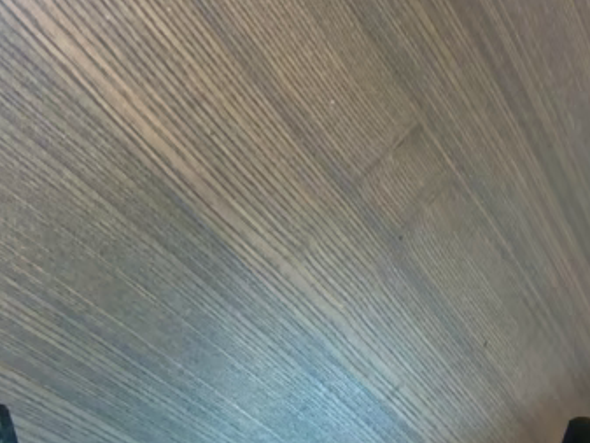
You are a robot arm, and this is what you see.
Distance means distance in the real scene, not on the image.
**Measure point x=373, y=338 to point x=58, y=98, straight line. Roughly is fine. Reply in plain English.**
The distance is about 18 cm.

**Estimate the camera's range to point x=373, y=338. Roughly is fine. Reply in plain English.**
28 cm from the camera.

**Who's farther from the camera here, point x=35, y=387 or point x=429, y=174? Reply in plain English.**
Point x=429, y=174 is the farther one.

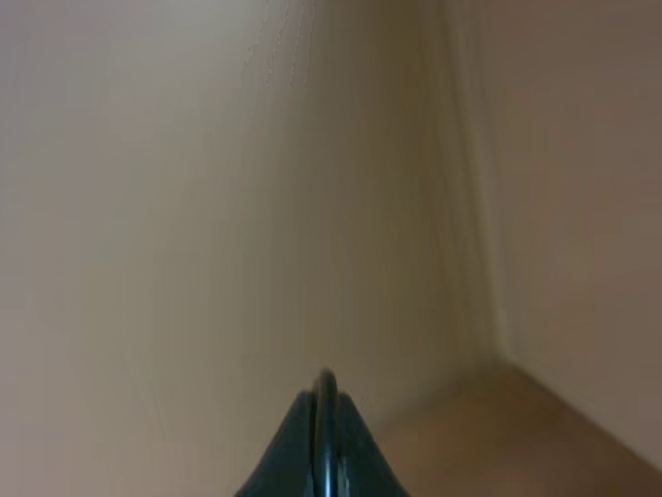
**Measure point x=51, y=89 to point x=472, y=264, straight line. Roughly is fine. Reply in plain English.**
The distance is about 51 cm.

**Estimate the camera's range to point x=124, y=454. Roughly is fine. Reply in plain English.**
51 cm from the camera.

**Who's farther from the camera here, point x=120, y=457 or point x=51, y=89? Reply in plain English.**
Point x=120, y=457 is the farther one.

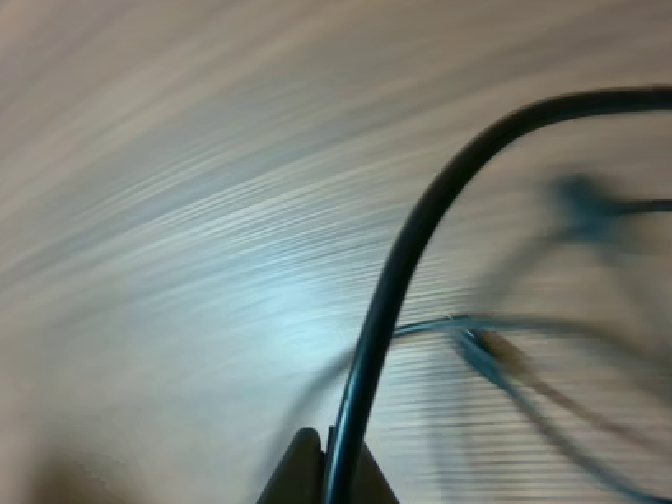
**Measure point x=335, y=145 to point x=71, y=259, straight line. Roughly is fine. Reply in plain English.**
The distance is about 21 cm.

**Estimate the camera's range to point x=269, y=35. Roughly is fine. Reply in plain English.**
26 cm from the camera.

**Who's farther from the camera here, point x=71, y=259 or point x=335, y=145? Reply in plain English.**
Point x=71, y=259 is the farther one.

